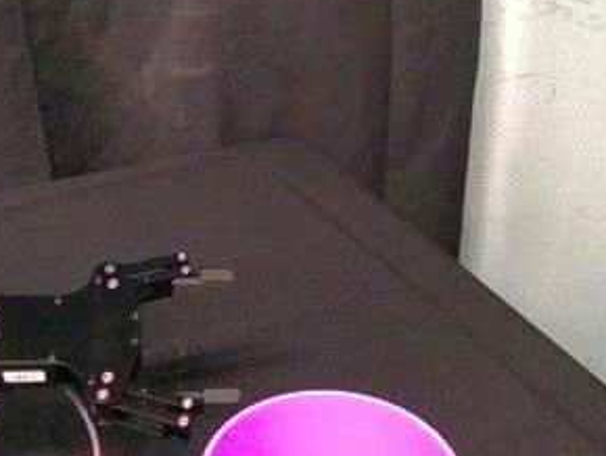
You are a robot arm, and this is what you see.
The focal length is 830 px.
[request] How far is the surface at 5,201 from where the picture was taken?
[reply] Close to 79.7cm.
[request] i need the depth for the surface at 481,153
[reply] About 111.9cm.
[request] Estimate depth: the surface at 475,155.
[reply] It's about 113.5cm away.
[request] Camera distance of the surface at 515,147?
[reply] Roughly 105.0cm from the viewpoint.
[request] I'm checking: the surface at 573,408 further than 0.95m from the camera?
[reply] No.
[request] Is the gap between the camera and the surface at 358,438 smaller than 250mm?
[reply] Yes.
